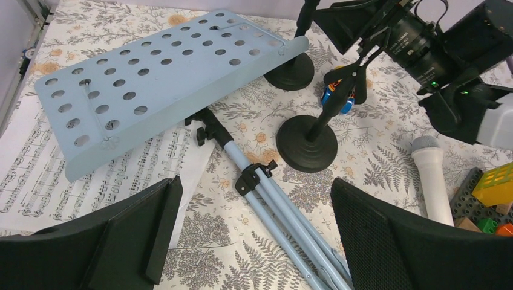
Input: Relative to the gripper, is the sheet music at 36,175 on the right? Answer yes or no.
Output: no
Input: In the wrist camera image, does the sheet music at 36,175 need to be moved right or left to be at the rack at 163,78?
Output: right
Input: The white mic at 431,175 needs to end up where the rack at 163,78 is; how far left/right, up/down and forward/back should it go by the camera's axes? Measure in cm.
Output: left by 45.0 cm / up by 16.0 cm / back by 1.8 cm
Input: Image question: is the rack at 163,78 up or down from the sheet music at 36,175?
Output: up
